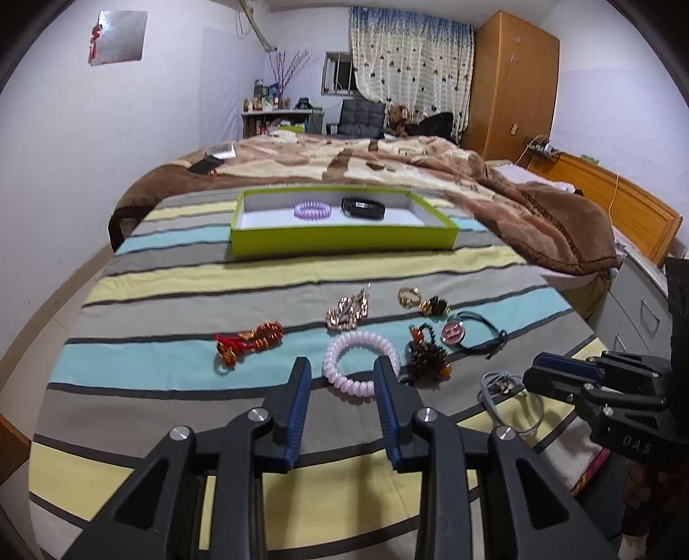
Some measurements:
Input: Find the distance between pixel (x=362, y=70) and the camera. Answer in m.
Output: I'd estimate 1.92 metres.
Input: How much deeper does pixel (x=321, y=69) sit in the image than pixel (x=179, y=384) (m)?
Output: The gap is 1.87 metres.
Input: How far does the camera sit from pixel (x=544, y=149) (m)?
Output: 1.20 metres or so.
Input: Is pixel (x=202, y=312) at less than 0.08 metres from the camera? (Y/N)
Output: N
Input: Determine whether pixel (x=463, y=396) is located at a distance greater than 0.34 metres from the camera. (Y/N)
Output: N
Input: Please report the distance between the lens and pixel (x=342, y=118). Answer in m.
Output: Depth: 2.23 metres.
